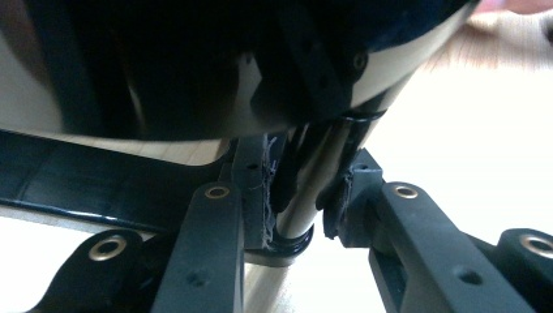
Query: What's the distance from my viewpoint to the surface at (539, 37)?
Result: about 25.0 cm
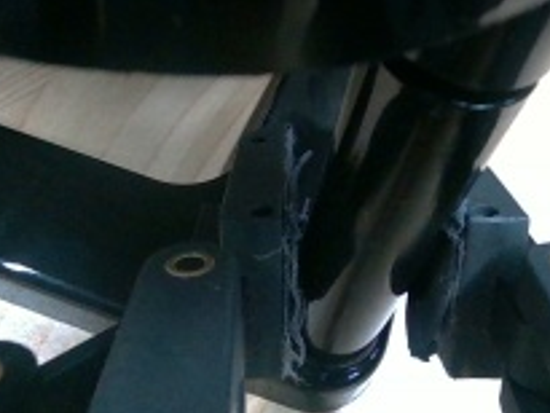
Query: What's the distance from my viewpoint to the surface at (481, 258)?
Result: about 7.8 cm
